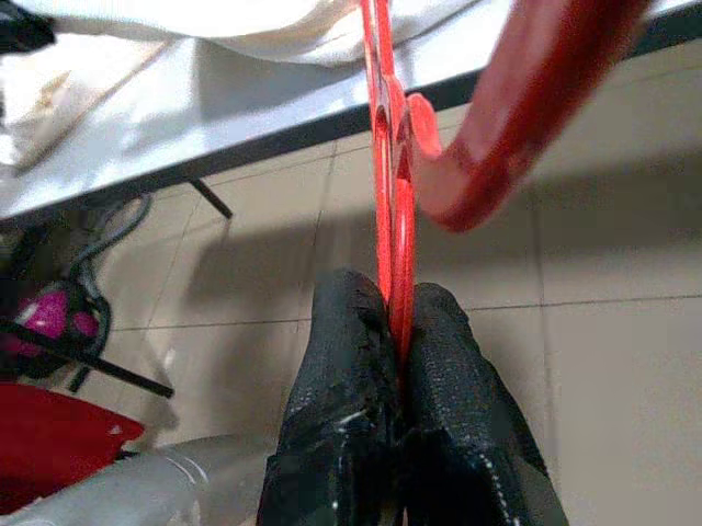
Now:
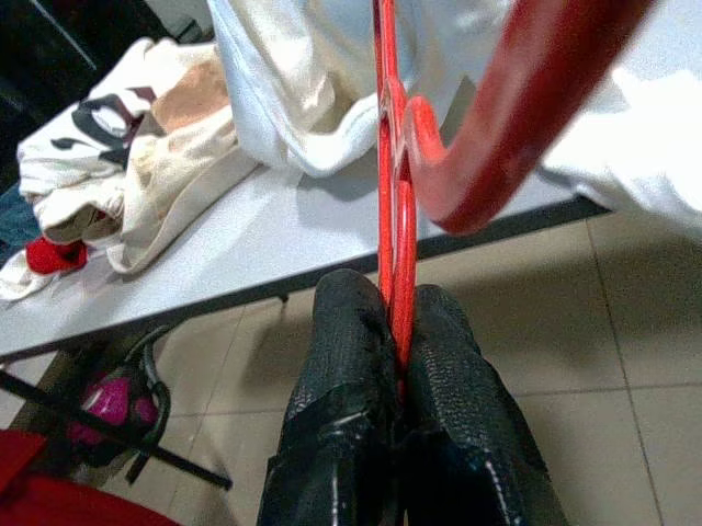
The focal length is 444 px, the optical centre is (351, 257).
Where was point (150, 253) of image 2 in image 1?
[39, 145]
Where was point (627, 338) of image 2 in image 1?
[548, 259]
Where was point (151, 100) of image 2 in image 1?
out of view
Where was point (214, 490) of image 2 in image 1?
[157, 397]
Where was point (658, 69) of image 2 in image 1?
out of view
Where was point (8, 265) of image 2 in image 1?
out of view
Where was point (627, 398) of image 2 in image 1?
[541, 312]
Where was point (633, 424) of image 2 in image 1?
[543, 335]
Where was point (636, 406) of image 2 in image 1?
[548, 319]
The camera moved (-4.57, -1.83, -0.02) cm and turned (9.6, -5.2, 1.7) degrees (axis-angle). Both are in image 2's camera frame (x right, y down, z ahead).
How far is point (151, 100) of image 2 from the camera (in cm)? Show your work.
In image 1: out of view, so can't triangulate
Depth ≈ 49.7 cm
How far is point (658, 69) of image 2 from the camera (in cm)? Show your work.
In image 1: out of view, so can't triangulate
Depth ≈ 22.0 cm
